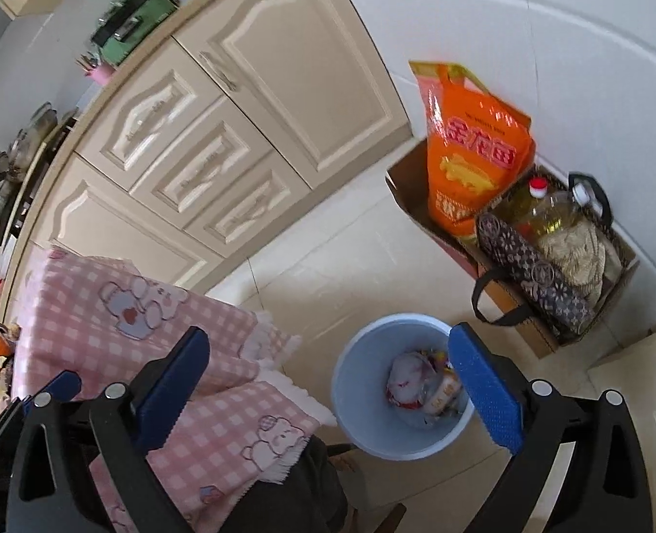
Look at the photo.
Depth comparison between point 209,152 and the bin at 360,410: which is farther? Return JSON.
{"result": "point 209,152"}
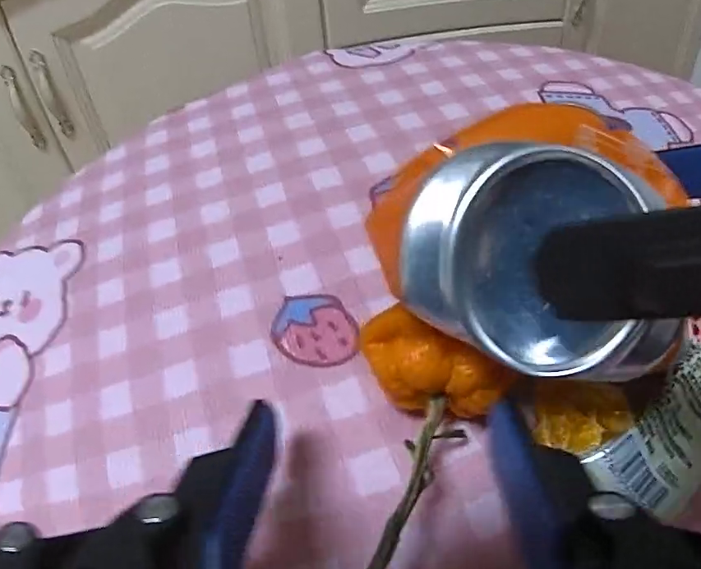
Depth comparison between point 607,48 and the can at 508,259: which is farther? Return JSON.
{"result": "point 607,48"}
